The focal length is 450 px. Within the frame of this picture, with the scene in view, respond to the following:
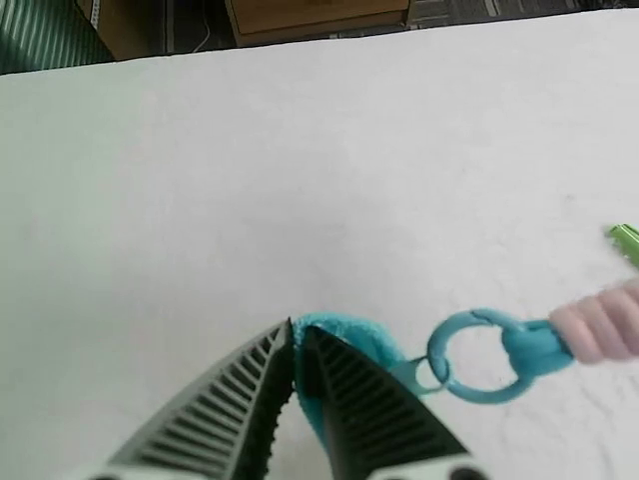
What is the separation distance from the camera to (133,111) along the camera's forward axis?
30.0 centimetres

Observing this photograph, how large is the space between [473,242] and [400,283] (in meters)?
0.056

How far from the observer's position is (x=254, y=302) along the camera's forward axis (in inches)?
11.37

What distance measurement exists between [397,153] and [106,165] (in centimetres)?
19.1

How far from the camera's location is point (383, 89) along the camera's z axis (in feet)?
1.017

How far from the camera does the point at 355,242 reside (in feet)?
0.973

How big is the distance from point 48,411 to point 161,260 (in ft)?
0.366

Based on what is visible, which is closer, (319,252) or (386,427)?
(386,427)

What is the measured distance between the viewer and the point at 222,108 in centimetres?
30.3

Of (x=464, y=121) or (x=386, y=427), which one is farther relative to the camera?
(x=464, y=121)

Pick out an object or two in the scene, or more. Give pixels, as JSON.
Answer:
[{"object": "blue ring", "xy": [477, 355]}]

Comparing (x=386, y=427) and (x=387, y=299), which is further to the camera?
(x=387, y=299)

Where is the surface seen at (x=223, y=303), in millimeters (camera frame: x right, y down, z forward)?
(-54, 44, 288)

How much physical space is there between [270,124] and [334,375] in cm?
22.9

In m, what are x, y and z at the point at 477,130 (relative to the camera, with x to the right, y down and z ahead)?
(0.115, -0.070, 0.310)

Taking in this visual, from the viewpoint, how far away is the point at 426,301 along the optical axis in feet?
0.967

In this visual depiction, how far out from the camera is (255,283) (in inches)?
11.43

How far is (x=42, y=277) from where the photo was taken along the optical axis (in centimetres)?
28.4
